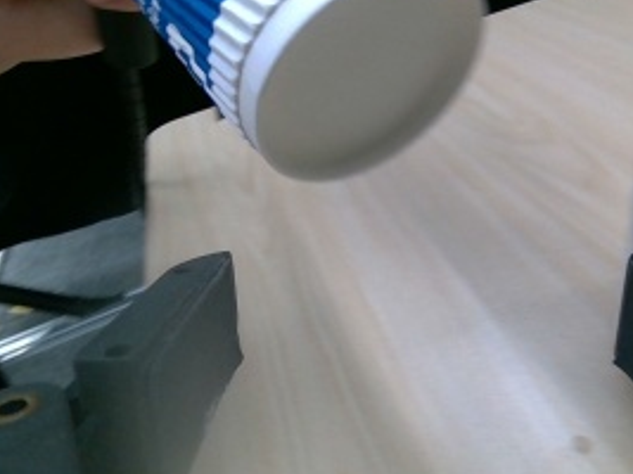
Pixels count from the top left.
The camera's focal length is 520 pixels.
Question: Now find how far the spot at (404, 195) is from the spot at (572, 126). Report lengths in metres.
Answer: About 0.118 metres apart.

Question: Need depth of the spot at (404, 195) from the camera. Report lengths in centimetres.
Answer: The camera is 29.9 centimetres from the spot at (404, 195).

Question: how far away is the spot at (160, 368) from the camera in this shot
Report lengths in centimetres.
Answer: That's 7.0 centimetres.

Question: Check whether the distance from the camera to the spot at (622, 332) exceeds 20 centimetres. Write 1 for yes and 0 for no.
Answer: 0

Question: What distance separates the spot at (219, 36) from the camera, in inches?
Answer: Roughly 4.0 inches.

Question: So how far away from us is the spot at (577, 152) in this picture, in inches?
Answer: Maybe 11.2 inches.

